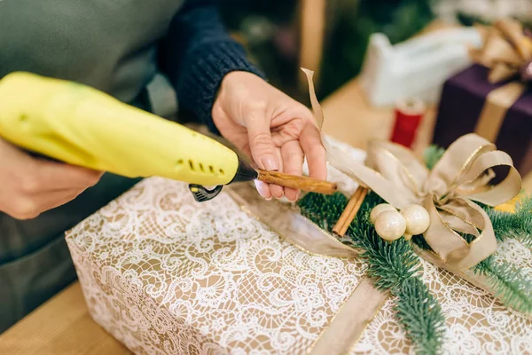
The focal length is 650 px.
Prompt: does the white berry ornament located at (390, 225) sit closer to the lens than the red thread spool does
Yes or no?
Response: Yes.

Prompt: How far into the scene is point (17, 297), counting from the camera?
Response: That's 685 mm.

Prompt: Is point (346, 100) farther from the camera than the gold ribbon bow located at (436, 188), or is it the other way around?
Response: Point (346, 100) sits farther back.

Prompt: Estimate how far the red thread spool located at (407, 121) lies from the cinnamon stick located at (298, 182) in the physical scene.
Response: Just about 284 mm.

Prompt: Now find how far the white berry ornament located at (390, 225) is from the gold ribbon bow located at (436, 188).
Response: It comes to 86 mm.

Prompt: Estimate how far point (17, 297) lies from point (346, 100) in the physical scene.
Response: About 536 mm, straight-line.

